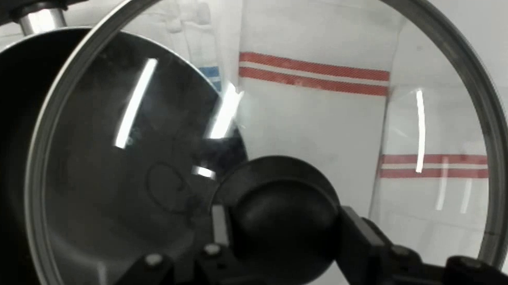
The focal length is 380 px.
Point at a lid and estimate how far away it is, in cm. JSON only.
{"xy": [348, 97], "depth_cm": 37.9}
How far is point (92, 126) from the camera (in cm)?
20.8
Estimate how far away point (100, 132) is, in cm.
20.9
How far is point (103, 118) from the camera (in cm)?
20.8
